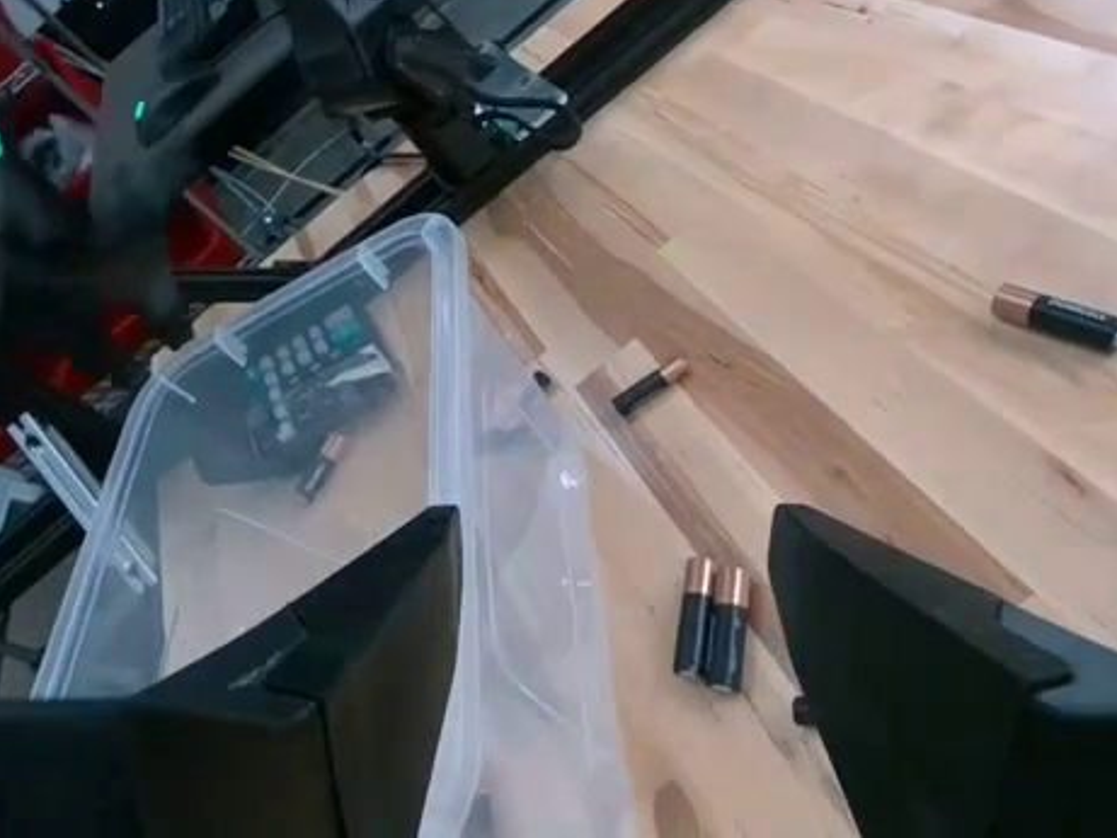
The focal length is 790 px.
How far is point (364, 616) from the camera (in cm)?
7.1
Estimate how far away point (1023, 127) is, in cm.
38.3
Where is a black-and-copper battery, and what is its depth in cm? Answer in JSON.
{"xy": [691, 655], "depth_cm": 30.9}
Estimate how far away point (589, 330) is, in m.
0.461
